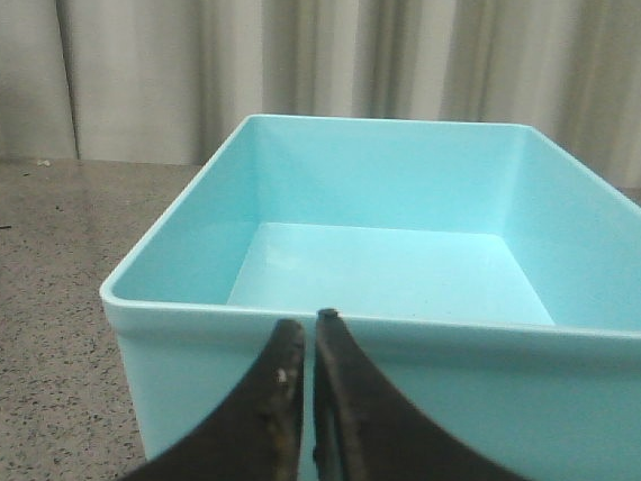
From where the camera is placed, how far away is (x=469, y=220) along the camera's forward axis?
1.583 ft

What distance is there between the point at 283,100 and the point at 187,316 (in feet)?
1.60

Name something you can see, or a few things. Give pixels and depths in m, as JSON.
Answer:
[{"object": "large light turquoise-blue rectangular box", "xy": [397, 352], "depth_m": 0.190}]

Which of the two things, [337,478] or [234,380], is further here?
[234,380]

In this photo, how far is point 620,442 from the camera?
0.673 feet

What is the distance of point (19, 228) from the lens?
478 mm

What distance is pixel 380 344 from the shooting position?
0.19 metres

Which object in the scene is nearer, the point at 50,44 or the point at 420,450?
the point at 420,450

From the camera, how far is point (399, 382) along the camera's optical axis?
7.77 inches

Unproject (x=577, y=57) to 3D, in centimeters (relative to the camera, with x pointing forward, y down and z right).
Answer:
(61.0, -19.9, 27.9)

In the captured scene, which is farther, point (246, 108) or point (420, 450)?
point (246, 108)

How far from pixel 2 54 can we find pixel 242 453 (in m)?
0.68

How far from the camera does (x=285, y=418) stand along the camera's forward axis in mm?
72

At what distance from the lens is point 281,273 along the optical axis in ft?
1.35

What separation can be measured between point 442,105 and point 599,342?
1.512 feet

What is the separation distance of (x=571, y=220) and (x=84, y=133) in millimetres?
537

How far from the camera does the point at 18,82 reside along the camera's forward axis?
613 mm

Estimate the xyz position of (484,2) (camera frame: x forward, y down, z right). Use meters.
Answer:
(0.595, -0.254, 0.175)
